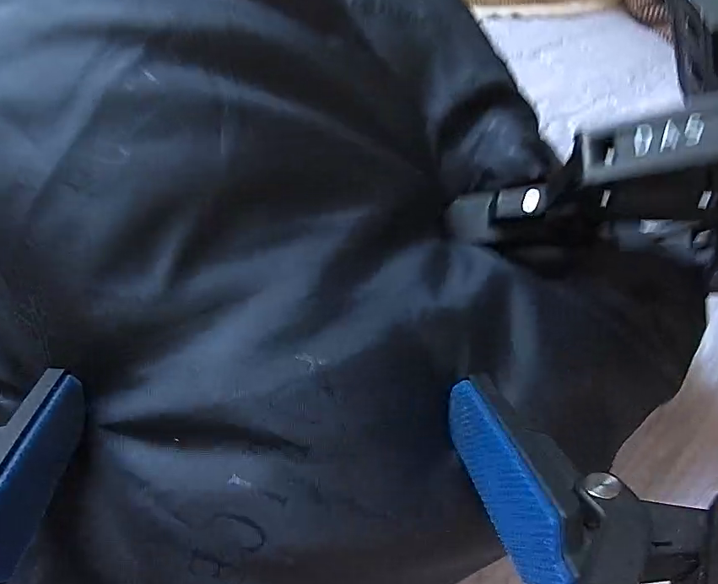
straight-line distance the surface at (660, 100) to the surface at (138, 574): 49.6 centimeters.
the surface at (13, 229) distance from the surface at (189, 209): 4.5 centimeters.
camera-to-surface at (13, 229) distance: 10.5 centimeters.
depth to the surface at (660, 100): 39.3 centimeters.
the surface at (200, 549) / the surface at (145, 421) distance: 3.2 centimeters.
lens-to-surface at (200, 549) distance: 10.1 centimeters.
